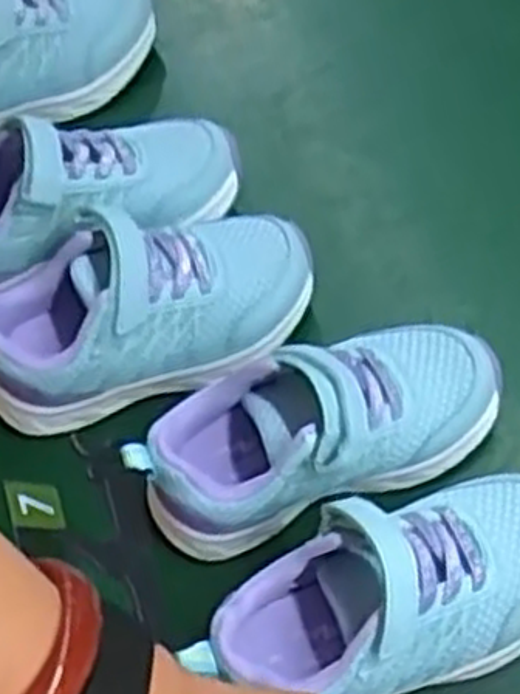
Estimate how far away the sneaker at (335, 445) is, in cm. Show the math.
Edge pixels: (145, 498), (499, 360)
True span across the view ≈ 16.4 cm
Span in pixels = √((499 - 145)² + (498 - 360)²) = 380 px
Focal length ≈ 1080 px
Distance = focal length × true span / span in pixels = 1080 × 16.4 / 380 = 46.6 cm
